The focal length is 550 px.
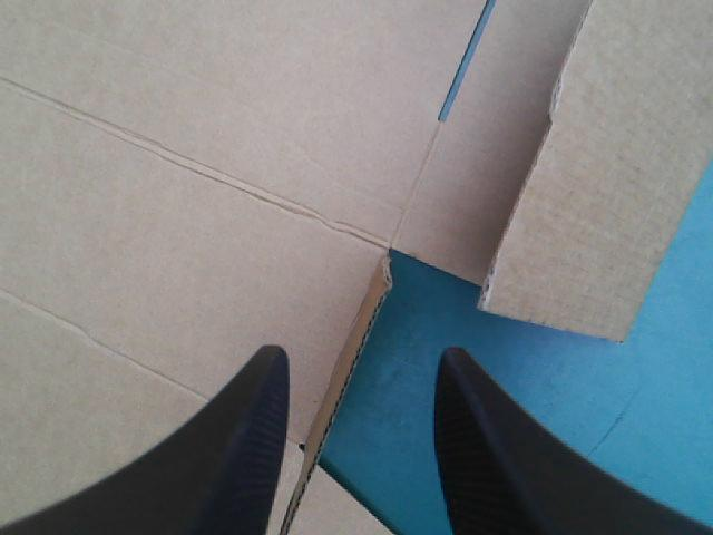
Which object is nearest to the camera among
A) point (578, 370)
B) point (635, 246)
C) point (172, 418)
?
point (635, 246)

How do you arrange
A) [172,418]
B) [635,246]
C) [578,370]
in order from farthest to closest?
[172,418] > [578,370] > [635,246]

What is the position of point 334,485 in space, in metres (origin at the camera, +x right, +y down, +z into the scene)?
(-0.009, 0.111, 0.252)

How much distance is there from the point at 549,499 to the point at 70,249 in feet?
0.88

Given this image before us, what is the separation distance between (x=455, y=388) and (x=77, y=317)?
0.23m

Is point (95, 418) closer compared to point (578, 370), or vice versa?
point (578, 370)

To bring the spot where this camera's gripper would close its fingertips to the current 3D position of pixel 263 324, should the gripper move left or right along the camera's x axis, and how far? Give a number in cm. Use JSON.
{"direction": "left", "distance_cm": 4.4}

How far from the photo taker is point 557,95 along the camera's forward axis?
0.502ft

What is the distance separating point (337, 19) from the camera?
250mm

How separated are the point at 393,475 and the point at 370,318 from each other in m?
0.07

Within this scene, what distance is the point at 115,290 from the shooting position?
0.27 m

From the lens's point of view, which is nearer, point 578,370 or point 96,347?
point 578,370

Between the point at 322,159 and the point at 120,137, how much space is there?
4.02 inches

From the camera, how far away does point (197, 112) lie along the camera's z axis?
0.26 meters

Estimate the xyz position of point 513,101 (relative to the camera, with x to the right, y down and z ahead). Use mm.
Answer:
(67, -60, 235)

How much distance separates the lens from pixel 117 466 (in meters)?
0.27

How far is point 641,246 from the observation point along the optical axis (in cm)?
20.5

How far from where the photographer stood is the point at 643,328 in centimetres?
22.8

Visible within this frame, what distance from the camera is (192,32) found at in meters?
0.26

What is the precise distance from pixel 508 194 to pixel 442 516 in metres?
0.14

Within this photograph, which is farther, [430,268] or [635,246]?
[430,268]

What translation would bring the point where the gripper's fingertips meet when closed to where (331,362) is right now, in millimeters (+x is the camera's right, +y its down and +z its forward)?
(-12, 23, 129)

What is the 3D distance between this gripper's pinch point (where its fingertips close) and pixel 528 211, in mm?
74

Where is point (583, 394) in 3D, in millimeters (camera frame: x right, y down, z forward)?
(96, 64, 233)

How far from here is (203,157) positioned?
0.26 metres

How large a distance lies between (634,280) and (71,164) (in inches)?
10.25

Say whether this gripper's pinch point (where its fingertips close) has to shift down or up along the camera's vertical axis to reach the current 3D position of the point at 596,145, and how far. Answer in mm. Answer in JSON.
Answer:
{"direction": "up", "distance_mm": 61}
